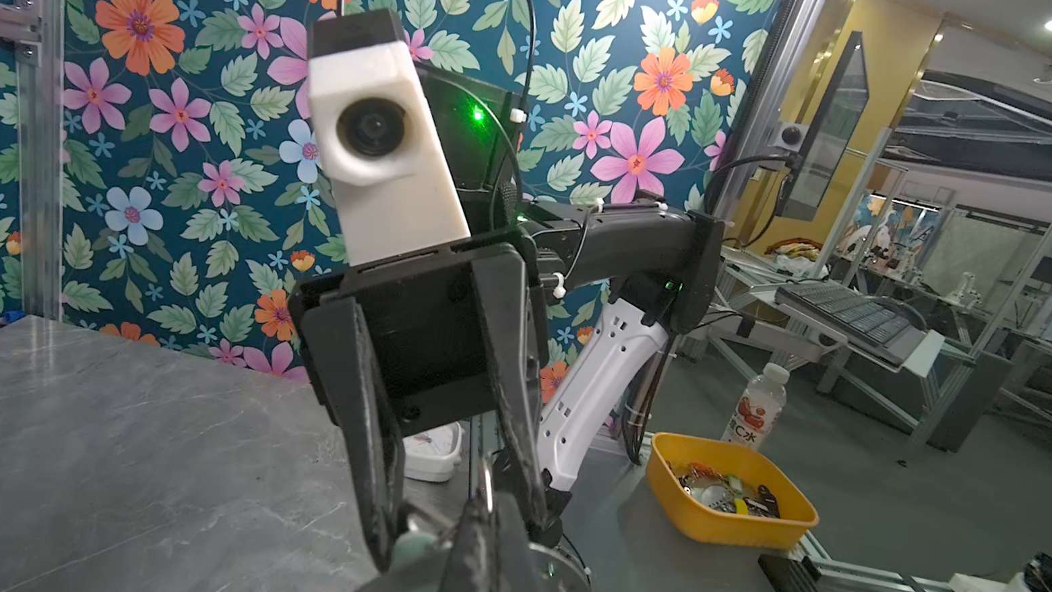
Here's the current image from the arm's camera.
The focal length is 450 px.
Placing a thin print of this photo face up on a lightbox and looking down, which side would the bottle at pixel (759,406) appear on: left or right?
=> right
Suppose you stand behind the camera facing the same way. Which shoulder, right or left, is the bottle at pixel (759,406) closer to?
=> right
